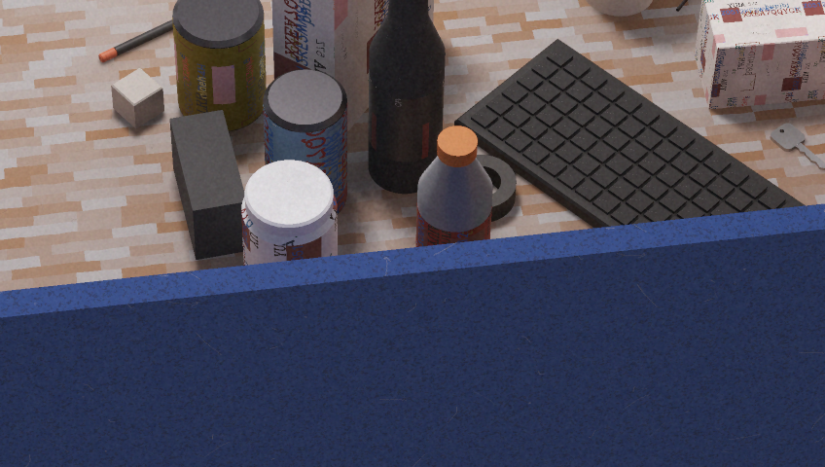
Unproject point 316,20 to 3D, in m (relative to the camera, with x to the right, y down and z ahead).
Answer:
(-0.076, -0.168, 2.293)

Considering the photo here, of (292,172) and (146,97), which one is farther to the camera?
(146,97)

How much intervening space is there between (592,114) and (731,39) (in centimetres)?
12.9

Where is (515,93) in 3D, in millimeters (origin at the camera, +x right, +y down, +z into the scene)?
(86, -116, 2416)

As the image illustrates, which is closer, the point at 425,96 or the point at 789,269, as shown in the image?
the point at 789,269

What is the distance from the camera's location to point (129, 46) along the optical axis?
245.7 centimetres

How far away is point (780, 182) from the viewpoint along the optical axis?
2382 mm

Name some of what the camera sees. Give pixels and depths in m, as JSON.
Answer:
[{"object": "block", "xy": [208, 183], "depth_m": 2.290}, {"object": "key", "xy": [794, 142], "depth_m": 2.405}]

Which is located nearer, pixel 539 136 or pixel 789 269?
pixel 789 269

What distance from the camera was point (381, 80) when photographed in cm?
227.2

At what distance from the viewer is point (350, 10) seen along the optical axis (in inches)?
90.57

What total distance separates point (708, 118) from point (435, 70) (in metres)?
0.281

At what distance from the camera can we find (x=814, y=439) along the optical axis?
1.965 m

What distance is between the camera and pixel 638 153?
237.7cm

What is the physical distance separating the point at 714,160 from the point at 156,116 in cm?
46.4

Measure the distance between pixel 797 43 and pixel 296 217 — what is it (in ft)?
1.532

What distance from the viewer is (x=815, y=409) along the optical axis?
76.25 inches

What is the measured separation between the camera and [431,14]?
8.077 ft
